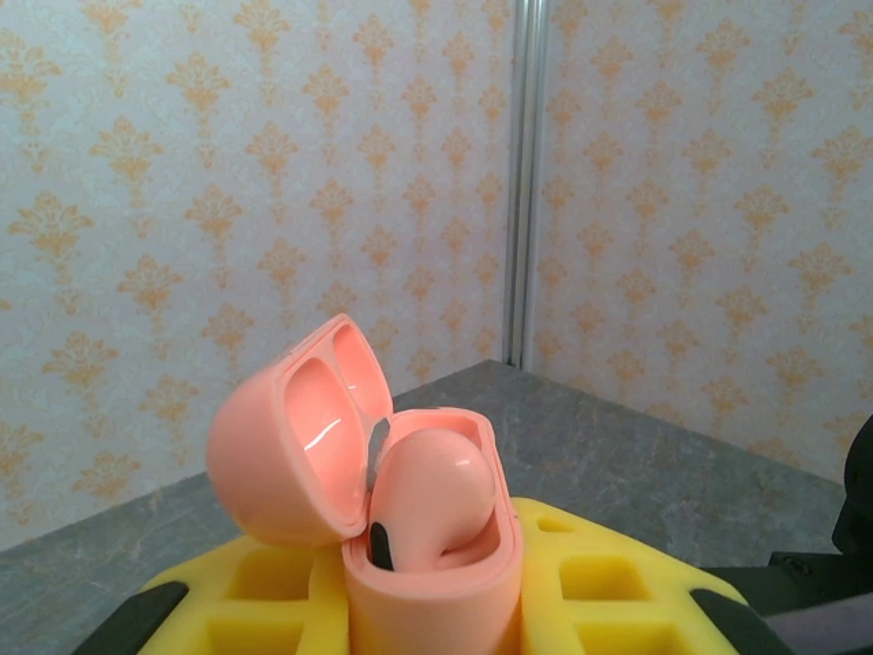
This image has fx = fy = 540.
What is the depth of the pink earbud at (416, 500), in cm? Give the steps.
Physical span ~ 1.7 cm
Edge pixels: (371, 500), (494, 500)
Span in pixels = 494 - 371 = 123 px
Distance = focal length * physical span / span in pixels = 540 * 1.7 / 123 = 7.5 cm
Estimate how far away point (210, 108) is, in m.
0.523
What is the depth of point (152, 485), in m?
0.567
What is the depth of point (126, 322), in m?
0.516
